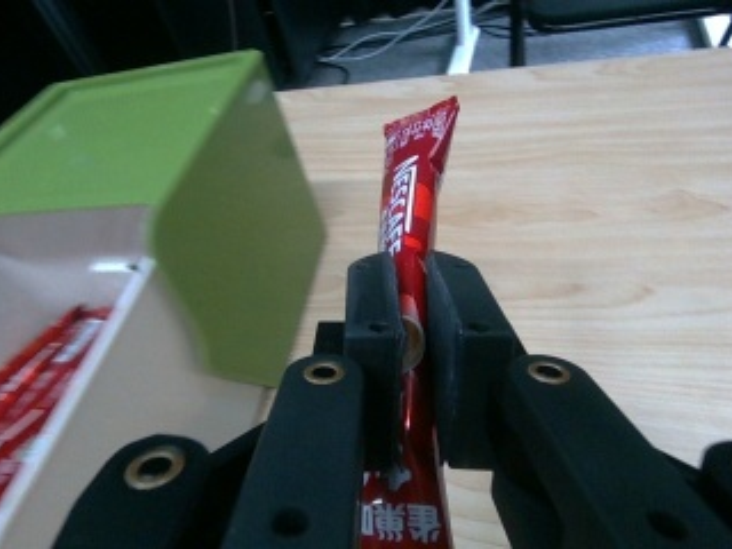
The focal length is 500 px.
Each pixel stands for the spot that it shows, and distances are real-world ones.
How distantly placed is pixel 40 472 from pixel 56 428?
11 millimetres

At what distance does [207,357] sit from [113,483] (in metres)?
0.147

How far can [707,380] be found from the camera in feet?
0.712

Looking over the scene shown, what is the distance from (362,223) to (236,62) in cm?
13.1

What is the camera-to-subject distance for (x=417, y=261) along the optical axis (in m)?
0.104

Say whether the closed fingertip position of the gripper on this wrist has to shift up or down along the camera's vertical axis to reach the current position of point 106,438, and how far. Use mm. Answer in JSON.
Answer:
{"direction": "down", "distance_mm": 44}

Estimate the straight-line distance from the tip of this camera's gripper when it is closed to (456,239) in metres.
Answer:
0.205

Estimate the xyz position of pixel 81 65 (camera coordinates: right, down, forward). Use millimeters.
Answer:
(-651, -478, 1117)

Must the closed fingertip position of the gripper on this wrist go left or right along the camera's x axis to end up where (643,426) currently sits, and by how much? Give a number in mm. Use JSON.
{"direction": "right", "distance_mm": 110}

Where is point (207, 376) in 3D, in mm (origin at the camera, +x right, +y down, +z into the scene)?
(-66, 42, 205)

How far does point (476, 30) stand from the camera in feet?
6.007

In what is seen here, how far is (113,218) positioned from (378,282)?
16.1 cm

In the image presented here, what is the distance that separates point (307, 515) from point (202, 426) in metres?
0.173

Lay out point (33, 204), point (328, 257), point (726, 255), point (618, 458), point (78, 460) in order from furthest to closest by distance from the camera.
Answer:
point (328, 257)
point (726, 255)
point (33, 204)
point (78, 460)
point (618, 458)

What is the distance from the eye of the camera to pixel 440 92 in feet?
1.433

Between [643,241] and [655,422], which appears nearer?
[655,422]

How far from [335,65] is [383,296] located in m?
2.040

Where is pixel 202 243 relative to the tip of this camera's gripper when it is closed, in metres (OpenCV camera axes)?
(-0.072, -0.019, 0.083)

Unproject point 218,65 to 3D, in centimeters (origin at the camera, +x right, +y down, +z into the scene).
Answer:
(-7.7, -10.9, 25.7)

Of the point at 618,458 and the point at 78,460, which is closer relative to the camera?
the point at 618,458

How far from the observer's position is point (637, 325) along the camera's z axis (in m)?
0.242

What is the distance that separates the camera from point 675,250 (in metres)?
0.268

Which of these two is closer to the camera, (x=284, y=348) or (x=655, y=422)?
(x=655, y=422)

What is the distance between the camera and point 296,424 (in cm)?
6.1

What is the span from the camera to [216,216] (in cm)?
20.6

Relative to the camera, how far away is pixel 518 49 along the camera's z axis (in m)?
1.037

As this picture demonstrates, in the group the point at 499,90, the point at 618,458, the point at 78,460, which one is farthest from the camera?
the point at 499,90
